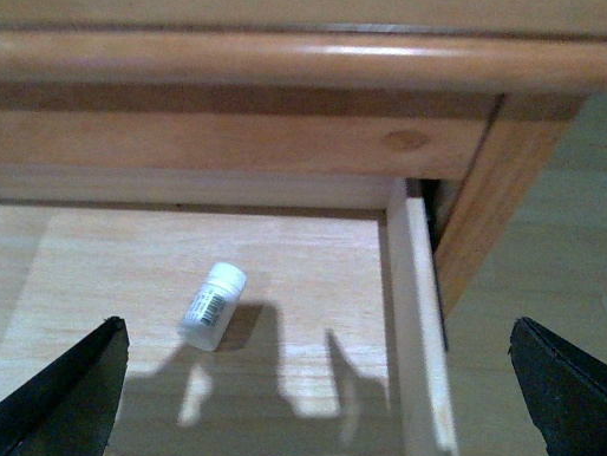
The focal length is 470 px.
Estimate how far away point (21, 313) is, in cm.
34.7
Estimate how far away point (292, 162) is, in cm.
26.1
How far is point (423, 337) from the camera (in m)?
0.259
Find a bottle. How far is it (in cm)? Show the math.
Location: (202, 325)
Edges: (192, 346), (232, 266)
Apparent size = √((232 − 192)² + (346 − 266)²) = 89 px
True size ≈ 6.0 cm
Depth = focal length × true size / apparent size = 470 × 6.0 / 89 = 31.7 cm
